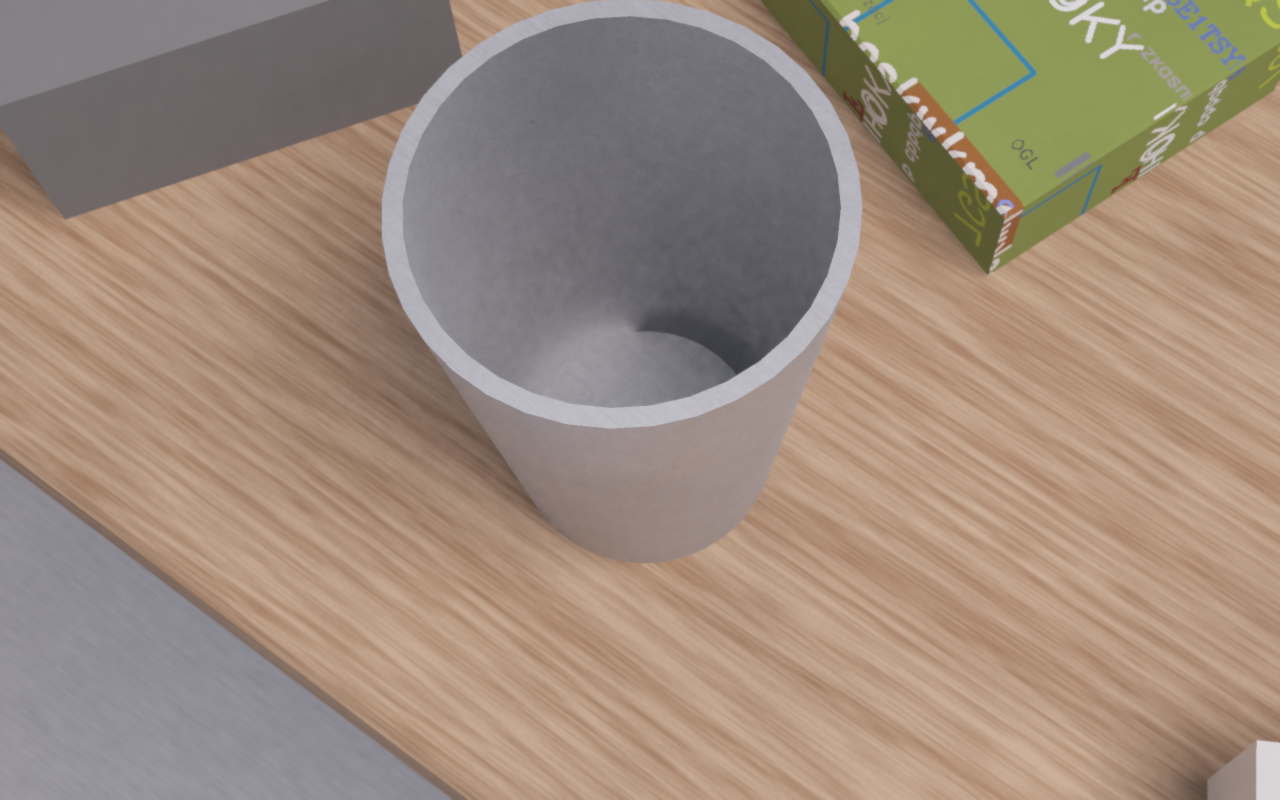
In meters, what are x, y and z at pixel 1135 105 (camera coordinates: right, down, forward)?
(0.092, -0.054, 0.356)

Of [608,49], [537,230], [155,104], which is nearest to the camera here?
[608,49]

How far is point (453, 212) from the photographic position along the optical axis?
0.975 feet

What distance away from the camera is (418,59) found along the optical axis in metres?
0.38

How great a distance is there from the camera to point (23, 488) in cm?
119.1

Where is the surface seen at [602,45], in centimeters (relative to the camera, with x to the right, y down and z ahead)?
(-0.6, -5.3, 29.0)

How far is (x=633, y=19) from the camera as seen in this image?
28.5 centimetres

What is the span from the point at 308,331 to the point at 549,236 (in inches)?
2.67

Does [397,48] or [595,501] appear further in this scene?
[397,48]

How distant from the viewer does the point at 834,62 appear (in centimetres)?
37.9

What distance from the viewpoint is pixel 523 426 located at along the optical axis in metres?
0.27

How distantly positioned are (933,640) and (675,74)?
4.57 inches

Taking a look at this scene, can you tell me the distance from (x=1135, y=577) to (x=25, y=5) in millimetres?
228

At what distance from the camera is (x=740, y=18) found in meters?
0.40

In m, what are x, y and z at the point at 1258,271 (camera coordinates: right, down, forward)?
(0.119, -0.025, 0.370)

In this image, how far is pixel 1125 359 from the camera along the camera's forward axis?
1.195 feet

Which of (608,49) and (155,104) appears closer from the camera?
(608,49)

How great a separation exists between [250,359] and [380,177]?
46 mm

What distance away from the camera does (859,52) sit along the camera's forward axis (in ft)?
1.20

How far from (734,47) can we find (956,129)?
0.09 m

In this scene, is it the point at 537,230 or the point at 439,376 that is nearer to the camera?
the point at 537,230

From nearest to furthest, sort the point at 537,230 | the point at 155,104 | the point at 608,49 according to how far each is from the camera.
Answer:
the point at 608,49, the point at 537,230, the point at 155,104
